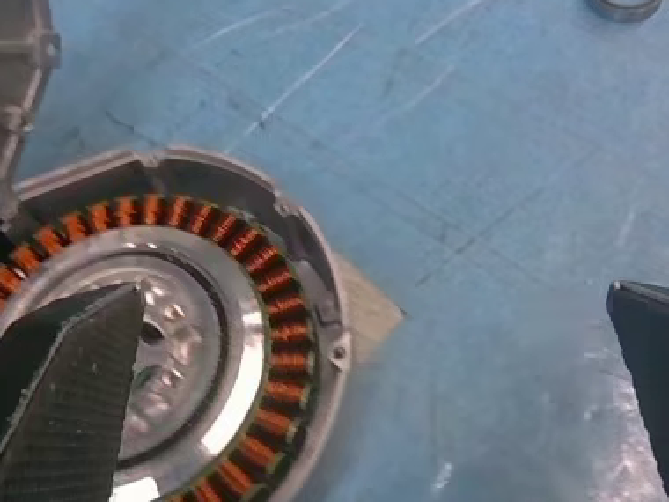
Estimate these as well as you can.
the spot at <368, 74> depth value	198 mm
the spot at <90, 191>-to-spot at <523, 92> depth gap	37 mm
farther target (the spot at <328, 369>, the spot at <580, 205>)	the spot at <580, 205>
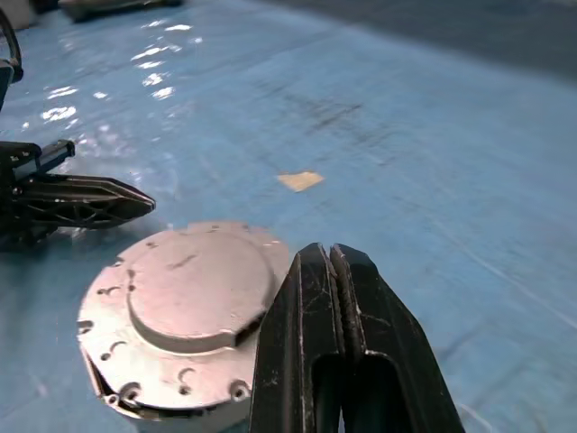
the spot at <293, 60> depth value	441 mm
the spot at <157, 325>-to-spot at <550, 299> depth gap	60 mm
farther target (the spot at <210, 118>, the spot at <242, 227>)	the spot at <210, 118>
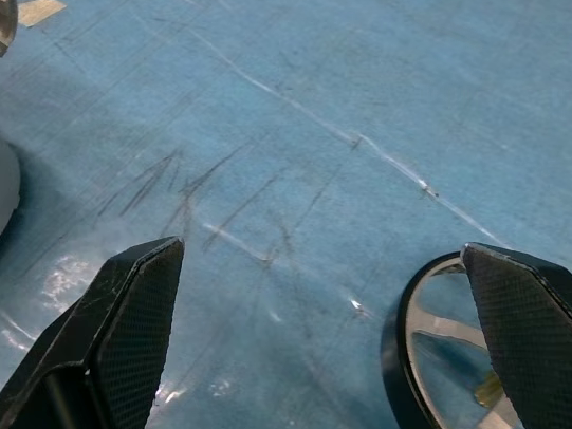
the spot at <202, 182> depth value	177 mm
farther target (the spot at <178, 223>, the spot at <342, 80>)	the spot at <342, 80>
